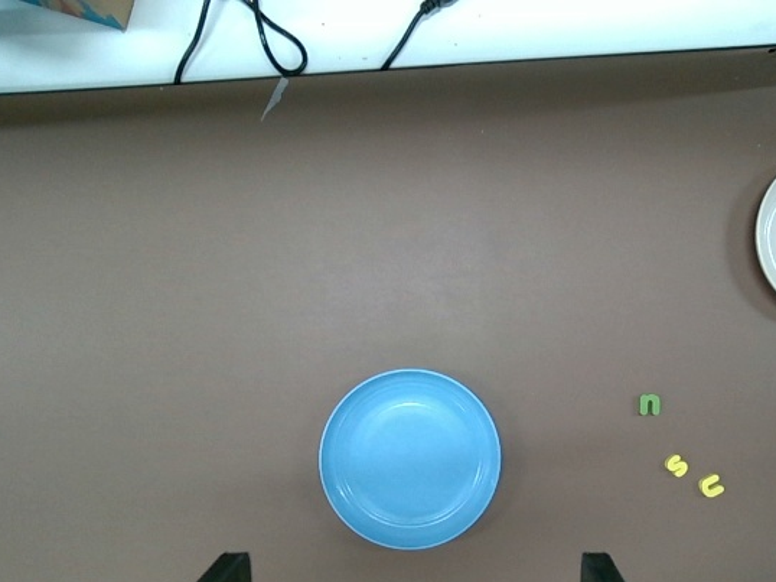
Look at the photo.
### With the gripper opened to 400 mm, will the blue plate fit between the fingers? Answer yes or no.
Yes

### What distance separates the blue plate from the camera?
629 mm from the camera.

